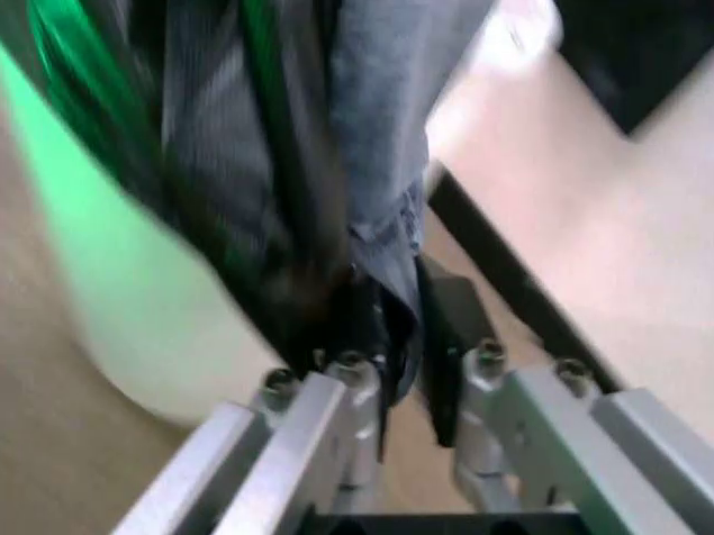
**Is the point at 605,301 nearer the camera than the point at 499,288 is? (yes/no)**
yes

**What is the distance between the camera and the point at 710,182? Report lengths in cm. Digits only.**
35.4

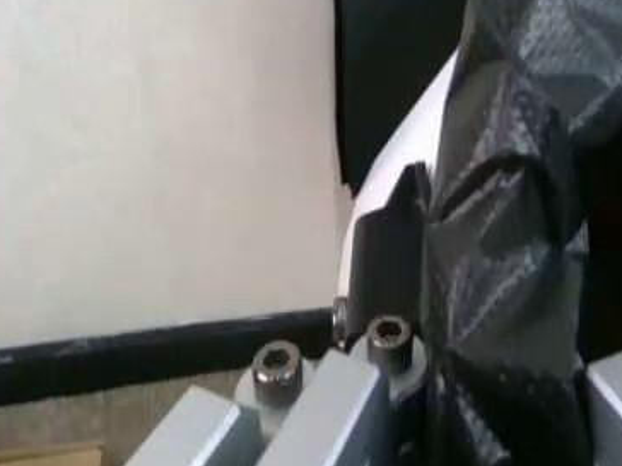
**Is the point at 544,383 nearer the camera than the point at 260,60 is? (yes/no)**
yes

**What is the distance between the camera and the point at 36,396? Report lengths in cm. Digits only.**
53.4

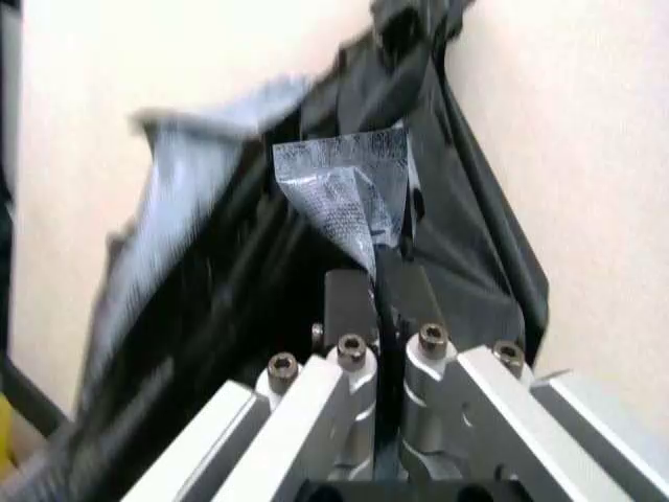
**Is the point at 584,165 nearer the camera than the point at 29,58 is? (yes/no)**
yes

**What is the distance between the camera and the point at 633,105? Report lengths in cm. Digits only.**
23.4

